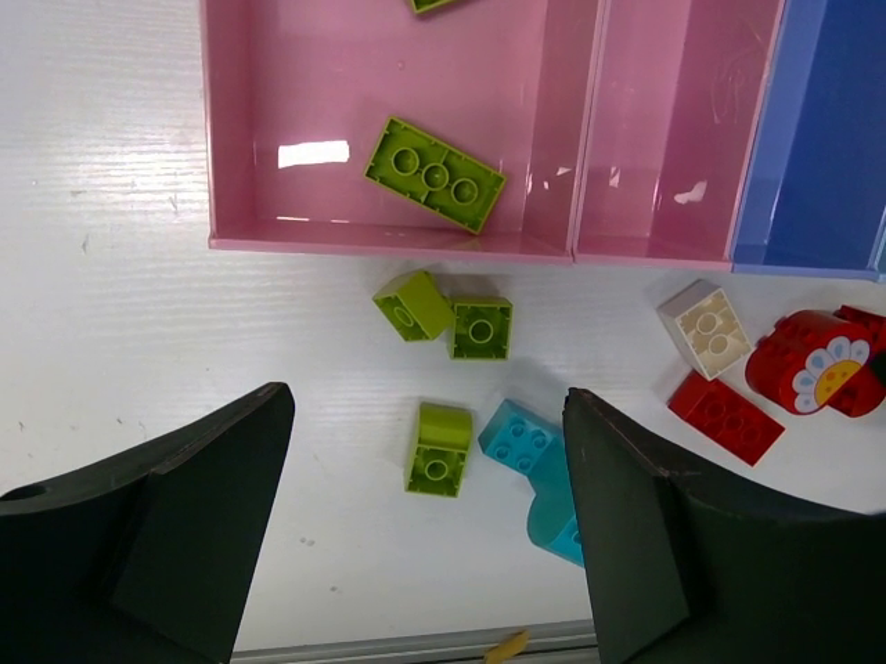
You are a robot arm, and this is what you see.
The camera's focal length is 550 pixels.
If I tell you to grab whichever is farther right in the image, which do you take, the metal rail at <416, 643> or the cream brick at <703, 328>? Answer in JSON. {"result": "the cream brick"}
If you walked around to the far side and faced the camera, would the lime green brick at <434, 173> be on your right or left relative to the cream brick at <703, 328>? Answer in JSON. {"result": "right"}
